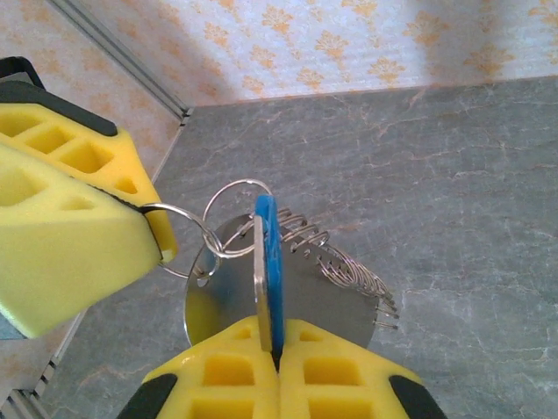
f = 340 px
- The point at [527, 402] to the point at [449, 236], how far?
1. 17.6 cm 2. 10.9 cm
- 1. 17.6 cm
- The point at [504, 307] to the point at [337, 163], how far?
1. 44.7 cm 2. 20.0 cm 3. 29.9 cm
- 3. 29.9 cm
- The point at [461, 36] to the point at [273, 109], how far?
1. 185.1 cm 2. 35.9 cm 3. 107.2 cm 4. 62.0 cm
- 2. 35.9 cm
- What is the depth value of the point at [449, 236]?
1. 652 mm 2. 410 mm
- 2. 410 mm
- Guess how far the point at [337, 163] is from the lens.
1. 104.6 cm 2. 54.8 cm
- 2. 54.8 cm
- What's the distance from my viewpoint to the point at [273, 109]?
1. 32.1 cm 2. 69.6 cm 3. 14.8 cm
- 2. 69.6 cm
